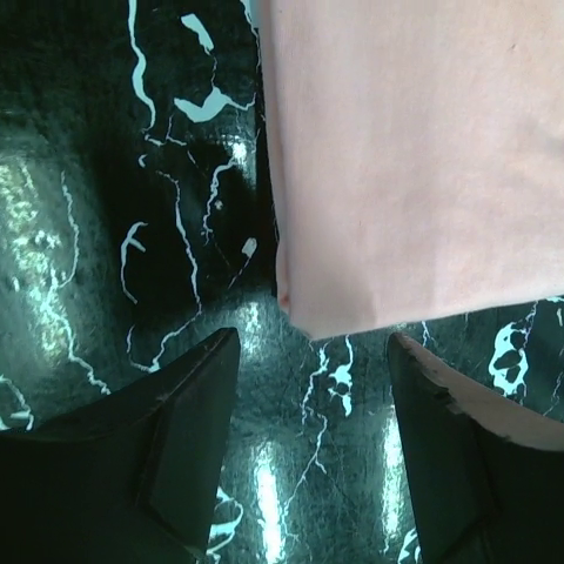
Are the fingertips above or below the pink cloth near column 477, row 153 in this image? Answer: The fingertips appear below the pink cloth near column 477, row 153 in the image.
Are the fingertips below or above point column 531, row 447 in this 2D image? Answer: In the 2D image, the fingertips are above point column 531, row 447.
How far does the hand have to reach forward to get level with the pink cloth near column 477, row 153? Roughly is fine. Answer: 0.06 metres more.
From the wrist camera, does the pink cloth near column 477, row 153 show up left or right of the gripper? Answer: My answer: right.
